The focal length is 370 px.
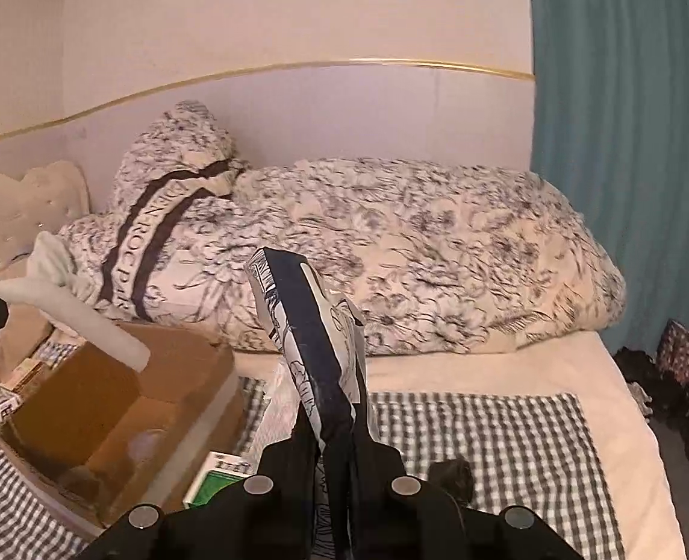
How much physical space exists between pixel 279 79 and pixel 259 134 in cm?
22.3

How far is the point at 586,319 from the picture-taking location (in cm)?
63.0

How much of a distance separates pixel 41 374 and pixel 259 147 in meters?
1.050

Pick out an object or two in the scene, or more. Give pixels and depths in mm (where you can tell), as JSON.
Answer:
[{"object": "box", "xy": [174, 389], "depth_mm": 507}, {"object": "strip", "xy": [90, 327]}, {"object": "green carton", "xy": [216, 482]}, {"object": "checked cloth", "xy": [511, 455], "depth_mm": 416}, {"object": "black-and-white patterned packet", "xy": [312, 346], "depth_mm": 101}]

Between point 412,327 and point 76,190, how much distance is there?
1735 mm

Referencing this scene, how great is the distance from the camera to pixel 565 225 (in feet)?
2.338

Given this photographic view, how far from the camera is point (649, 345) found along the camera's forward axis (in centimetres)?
136.2

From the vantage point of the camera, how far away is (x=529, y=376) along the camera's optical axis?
567 mm

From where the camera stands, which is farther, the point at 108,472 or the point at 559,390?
the point at 559,390

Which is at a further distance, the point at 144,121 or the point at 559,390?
the point at 144,121

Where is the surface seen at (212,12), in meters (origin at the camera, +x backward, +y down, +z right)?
(-1.098, -1.048, -0.484)

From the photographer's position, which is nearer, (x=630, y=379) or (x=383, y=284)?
(x=383, y=284)

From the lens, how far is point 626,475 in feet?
1.144

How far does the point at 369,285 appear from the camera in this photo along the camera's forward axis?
2.087 feet

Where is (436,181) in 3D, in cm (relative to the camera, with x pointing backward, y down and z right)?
(-83.4, -23.2, 21.4)

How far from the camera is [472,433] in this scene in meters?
0.459

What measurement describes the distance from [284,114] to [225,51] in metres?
0.364

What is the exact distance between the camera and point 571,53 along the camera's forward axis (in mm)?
936
